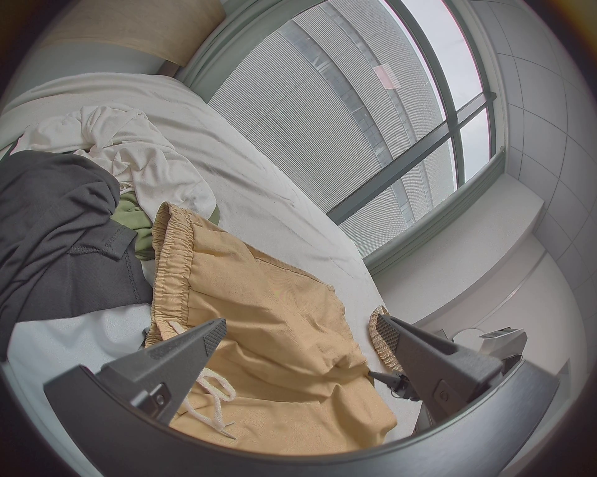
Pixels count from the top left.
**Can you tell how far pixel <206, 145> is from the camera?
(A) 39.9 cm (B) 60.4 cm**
(A) 39.9 cm

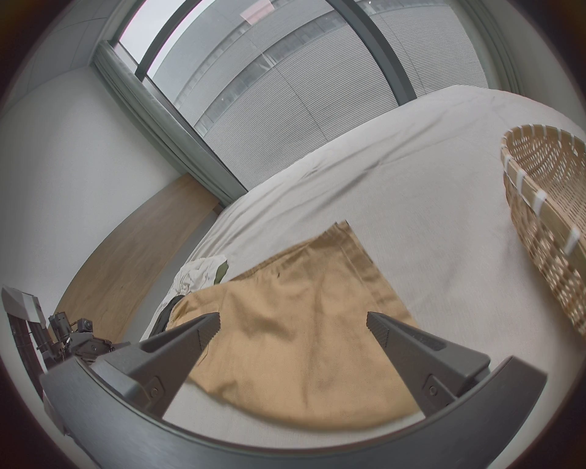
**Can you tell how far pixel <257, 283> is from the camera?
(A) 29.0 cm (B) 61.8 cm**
(A) 29.0 cm

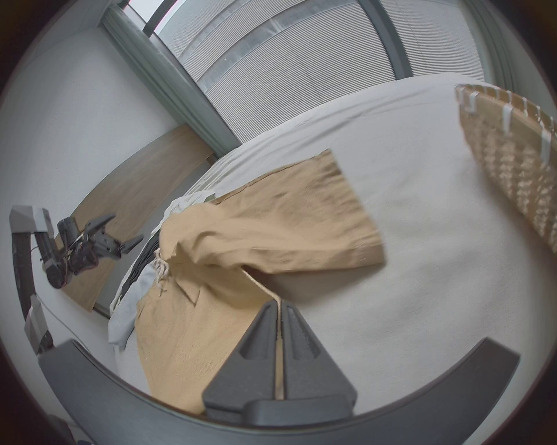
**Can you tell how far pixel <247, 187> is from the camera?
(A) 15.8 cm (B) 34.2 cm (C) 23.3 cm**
(B) 34.2 cm

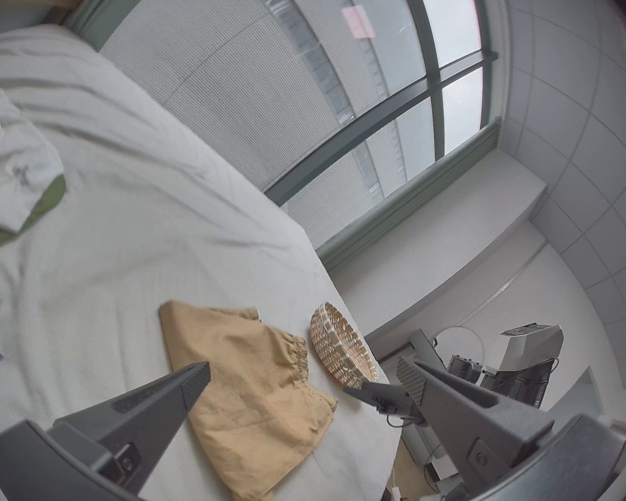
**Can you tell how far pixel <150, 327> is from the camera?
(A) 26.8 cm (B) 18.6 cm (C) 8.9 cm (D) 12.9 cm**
(B) 18.6 cm

